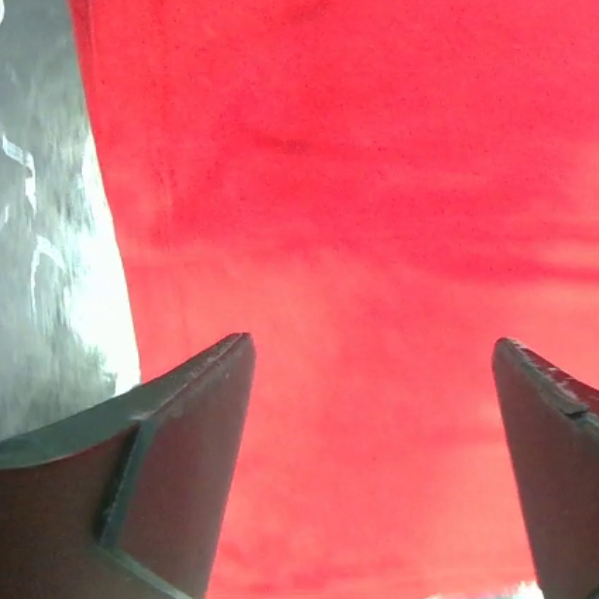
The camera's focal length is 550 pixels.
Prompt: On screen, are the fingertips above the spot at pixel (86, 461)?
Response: yes

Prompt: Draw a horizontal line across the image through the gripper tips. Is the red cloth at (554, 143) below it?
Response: no

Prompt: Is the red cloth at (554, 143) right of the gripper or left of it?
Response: right

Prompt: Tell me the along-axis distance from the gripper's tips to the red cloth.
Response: about 12.8 centimetres

